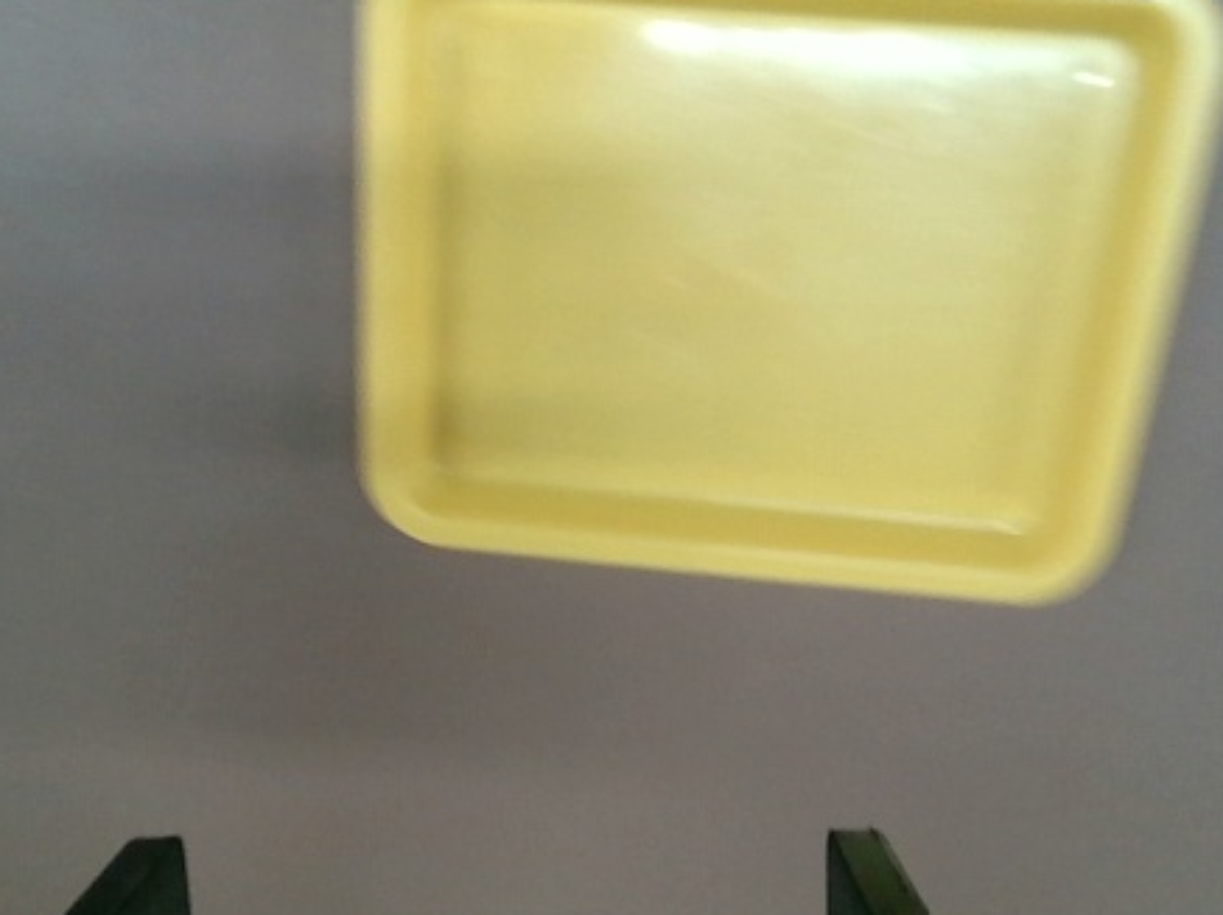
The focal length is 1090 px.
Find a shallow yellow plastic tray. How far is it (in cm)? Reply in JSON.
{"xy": [776, 256], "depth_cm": 47.1}
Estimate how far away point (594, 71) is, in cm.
45.5
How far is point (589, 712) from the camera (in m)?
0.554
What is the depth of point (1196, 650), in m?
0.506
